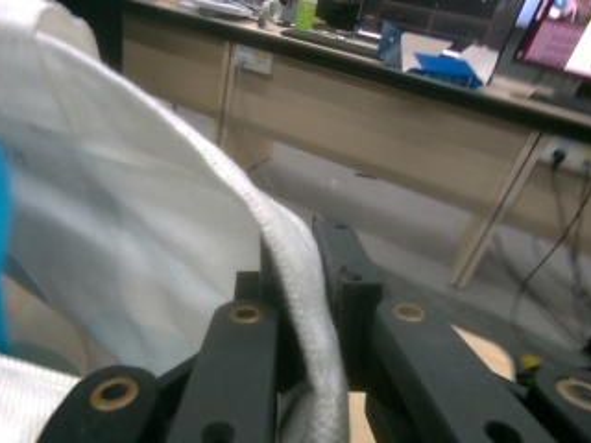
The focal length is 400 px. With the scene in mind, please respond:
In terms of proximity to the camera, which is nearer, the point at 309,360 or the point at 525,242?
the point at 309,360

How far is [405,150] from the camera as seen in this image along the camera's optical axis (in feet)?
5.103

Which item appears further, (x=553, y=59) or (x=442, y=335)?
(x=553, y=59)

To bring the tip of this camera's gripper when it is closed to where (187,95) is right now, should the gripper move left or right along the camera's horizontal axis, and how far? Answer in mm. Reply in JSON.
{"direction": "left", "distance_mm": 500}

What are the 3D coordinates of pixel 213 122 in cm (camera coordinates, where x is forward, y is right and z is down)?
(182.9, -38.2, -45.6)

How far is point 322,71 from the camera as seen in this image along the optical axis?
1.558 meters

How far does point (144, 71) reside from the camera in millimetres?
1835

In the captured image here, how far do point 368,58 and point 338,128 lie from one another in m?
0.283

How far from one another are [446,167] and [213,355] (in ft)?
5.180

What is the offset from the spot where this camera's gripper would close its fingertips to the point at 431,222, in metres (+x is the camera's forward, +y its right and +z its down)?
(1.990, 0.688, -0.003)

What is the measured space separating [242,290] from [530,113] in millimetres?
1480

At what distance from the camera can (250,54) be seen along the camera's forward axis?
5.337 ft

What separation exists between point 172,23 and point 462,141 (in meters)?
1.252

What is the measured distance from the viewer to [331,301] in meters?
0.084

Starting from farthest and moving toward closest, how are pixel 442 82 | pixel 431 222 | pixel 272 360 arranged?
1. pixel 431 222
2. pixel 442 82
3. pixel 272 360

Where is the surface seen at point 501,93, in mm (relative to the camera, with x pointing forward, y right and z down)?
(1395, 687, -430)

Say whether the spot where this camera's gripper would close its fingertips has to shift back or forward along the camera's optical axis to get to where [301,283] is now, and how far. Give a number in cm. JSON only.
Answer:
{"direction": "back", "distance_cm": 3.1}

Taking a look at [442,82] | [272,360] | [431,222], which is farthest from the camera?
[431,222]

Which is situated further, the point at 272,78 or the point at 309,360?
the point at 272,78

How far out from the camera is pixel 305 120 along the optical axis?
1.677 metres

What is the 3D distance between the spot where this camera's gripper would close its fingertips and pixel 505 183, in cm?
154.0

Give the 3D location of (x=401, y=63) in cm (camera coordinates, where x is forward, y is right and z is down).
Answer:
(136.2, 35.0, -52.5)

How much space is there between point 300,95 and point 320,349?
1652mm

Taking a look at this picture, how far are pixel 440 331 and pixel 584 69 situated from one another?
6.426 ft

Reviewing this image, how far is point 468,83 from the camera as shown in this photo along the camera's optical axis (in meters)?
1.360

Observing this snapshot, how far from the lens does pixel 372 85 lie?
1.505 m

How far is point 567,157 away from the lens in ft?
4.396
